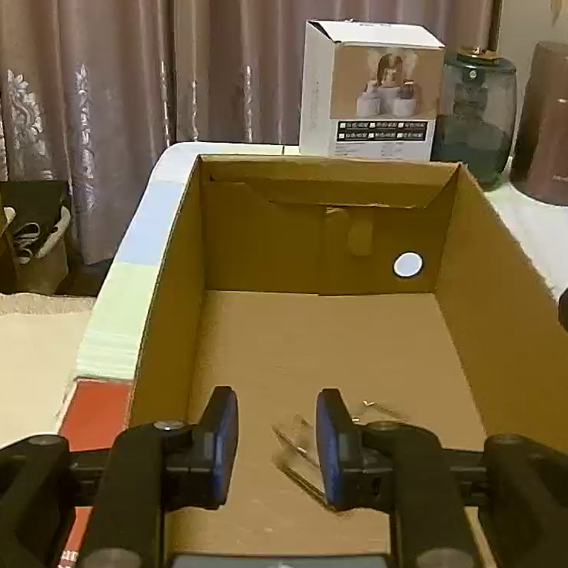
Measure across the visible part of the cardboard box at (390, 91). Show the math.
Physical size ≈ 16.1 cm
Endpoints: (302, 86), (439, 94)
Size in pixels = √((439 - 302)² + (94 - 86)²) = 137 px
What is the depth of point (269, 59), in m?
1.48
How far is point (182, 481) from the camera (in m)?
0.10
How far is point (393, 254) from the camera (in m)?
0.47
